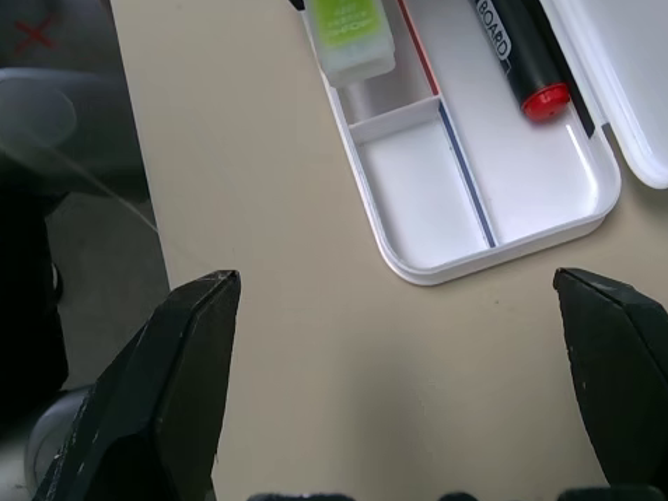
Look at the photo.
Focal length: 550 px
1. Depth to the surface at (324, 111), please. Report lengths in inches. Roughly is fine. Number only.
9
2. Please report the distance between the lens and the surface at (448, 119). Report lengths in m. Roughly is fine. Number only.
0.20
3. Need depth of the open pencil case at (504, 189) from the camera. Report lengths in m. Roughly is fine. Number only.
0.20
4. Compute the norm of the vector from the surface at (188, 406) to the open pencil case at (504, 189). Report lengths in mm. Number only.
149
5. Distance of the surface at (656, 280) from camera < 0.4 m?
yes
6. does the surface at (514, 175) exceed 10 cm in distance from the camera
yes
